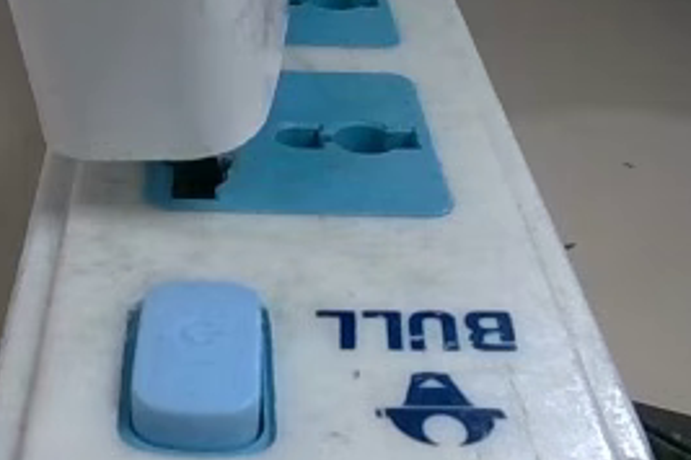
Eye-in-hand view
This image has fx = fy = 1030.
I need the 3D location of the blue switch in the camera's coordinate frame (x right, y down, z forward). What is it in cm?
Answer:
(0.0, 0.1, 8.5)
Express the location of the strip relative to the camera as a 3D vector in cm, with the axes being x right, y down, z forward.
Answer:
(1.1, 0.6, 8.6)
